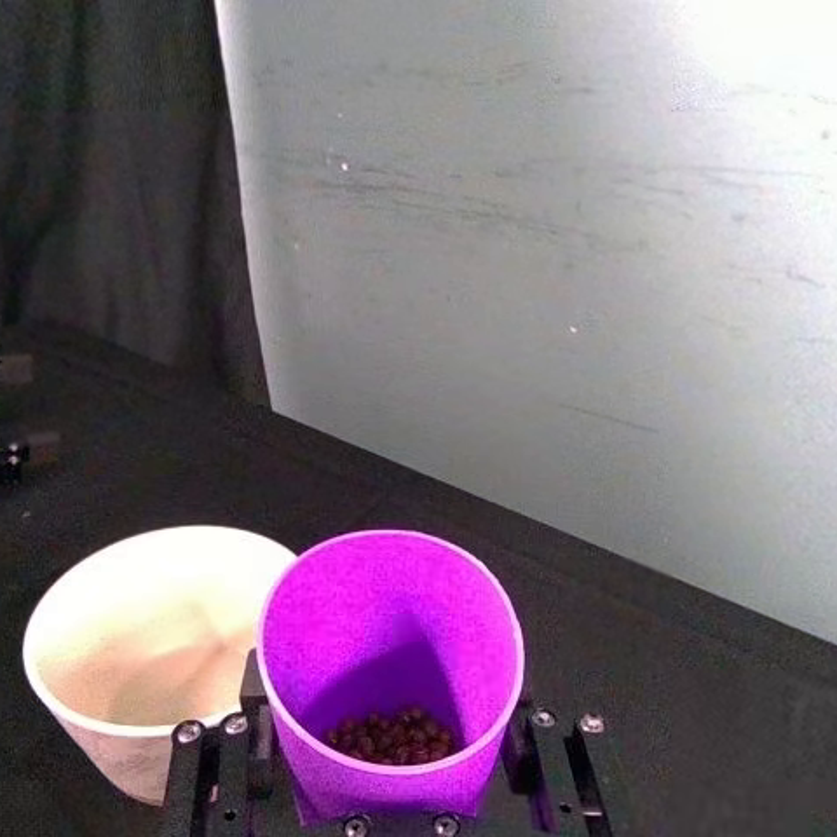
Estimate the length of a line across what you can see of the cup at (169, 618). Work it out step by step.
Real size ≈ 12.9 cm
Endpoints: (72, 736), (241, 532)
Size in pixels = √((241 - 72)² + (736 - 532)²) = 265 px
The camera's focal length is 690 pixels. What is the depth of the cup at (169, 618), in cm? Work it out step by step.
Distance from the camera = focal length · real size / size in pixels = 690 · 12.9 / 265 = 33.6 cm
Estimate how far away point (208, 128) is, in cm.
85.8
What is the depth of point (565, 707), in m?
0.358
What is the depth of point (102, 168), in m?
0.878
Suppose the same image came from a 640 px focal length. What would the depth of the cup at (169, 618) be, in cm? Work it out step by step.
Distance from the camera = focal length · real size / size in pixels = 640 · 12.9 / 265 = 31.2 cm
